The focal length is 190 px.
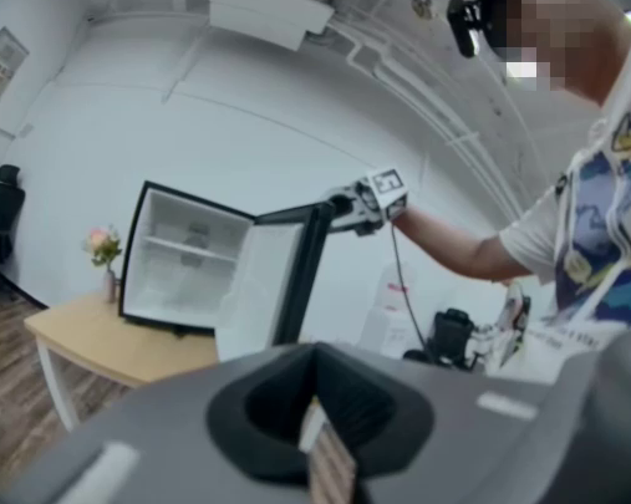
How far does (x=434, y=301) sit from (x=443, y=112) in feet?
6.778

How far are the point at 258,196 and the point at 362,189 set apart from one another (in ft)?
3.739

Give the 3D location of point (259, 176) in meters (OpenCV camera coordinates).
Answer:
(-0.421, -0.574, 1.324)

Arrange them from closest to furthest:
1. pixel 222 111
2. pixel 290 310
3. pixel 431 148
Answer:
1. pixel 290 310
2. pixel 222 111
3. pixel 431 148

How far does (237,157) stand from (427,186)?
2009mm

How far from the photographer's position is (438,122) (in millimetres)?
1428

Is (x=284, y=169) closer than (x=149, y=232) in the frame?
No

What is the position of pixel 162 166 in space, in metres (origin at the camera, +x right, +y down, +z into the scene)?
(-1.125, -0.633, 1.077)

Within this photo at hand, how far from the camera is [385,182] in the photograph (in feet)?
1.094

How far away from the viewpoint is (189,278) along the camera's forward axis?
0.702 meters

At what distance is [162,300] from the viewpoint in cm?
62.5

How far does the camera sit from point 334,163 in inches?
60.02

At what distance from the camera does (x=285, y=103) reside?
135.2 centimetres

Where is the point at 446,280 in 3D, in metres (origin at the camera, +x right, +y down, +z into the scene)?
(1.674, 0.370, 2.128)

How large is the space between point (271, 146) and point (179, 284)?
1197 mm

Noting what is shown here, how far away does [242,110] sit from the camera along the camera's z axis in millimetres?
1238

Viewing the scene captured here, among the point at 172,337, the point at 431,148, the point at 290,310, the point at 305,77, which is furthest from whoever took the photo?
the point at 431,148

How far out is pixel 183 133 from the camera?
3.631 ft

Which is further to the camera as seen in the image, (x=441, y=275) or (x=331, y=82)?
(x=441, y=275)

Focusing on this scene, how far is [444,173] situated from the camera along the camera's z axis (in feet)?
6.777

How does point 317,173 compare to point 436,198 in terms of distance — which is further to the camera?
point 436,198

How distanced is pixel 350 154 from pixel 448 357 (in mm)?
2510

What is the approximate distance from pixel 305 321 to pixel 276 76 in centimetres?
219.4
